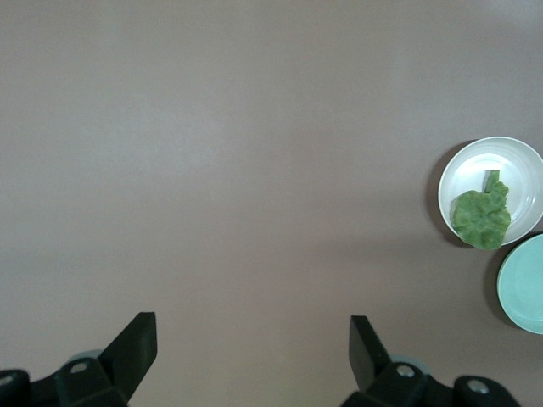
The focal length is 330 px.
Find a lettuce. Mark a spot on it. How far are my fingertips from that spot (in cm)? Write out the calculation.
Where the fingertips would meet: pixel (253, 331), depth ≈ 16.4 cm
Lettuce: pixel (481, 216), depth ≈ 58.7 cm
Ahead = object depth − fingertip depth = 58.7 − 16.4 = 42.3 cm
Right of the fingertips ≈ 38.3 cm
Down from the fingertips ≈ -4.5 cm
Distance = √(ahead² + right² + down²) = √(42.3² + 38.3² + (-4.5)²) = 57.2 cm
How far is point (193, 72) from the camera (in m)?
0.590
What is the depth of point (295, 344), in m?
0.647
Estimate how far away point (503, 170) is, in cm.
59.2
